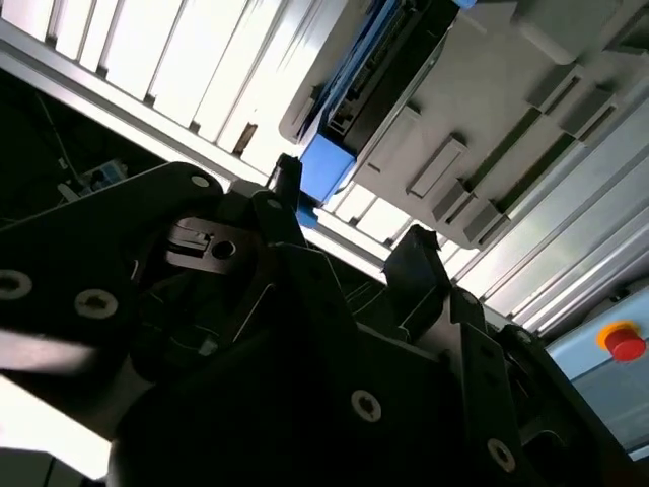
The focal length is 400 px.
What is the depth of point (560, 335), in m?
0.42
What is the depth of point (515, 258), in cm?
38.0
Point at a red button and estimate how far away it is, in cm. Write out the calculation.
Location: (625, 345)
Endpoints: (625, 329), (625, 360)
Size in the image = 360 - 329 = 31 px
True size ≈ 2.8 cm
Distance = focal length * true size / size in the image = 400 * 2.8 / 31 = 36.1 cm
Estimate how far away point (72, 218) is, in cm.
7.4
